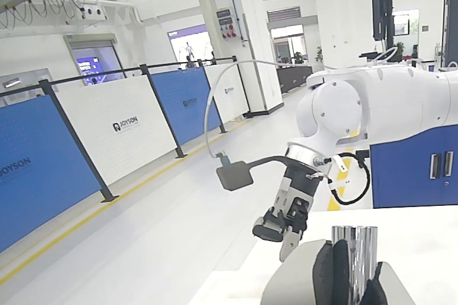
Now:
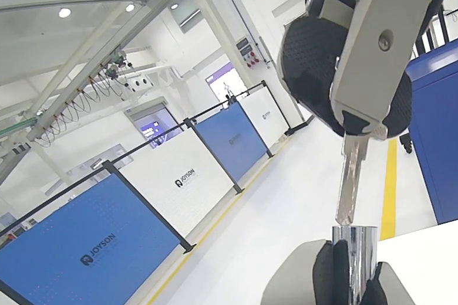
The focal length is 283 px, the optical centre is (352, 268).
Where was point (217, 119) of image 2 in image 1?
[175, 77]
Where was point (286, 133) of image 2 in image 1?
[245, 115]
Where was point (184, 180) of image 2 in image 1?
[123, 125]
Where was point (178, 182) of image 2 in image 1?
[116, 126]
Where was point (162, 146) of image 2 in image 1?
[108, 84]
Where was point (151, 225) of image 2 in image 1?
[72, 162]
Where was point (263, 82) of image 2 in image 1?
[233, 58]
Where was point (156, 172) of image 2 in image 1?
[94, 108]
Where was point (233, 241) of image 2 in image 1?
[165, 203]
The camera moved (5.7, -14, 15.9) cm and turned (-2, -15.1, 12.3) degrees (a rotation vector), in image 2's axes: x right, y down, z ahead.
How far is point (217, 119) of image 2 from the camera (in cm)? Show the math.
Same point in image 1: (175, 77)
Lens distortion: too large to triangulate
Depth ≈ 413.8 cm
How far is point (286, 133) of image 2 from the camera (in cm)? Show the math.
Same point in image 1: (245, 115)
Lens distortion: small
Without the rotation = (245, 115) rotated by (2, 15.1, -12.3) degrees = (294, 131)
Parallax in x = 294 - 286 = 8 px, too small to triangulate
Depth ≈ 583.8 cm
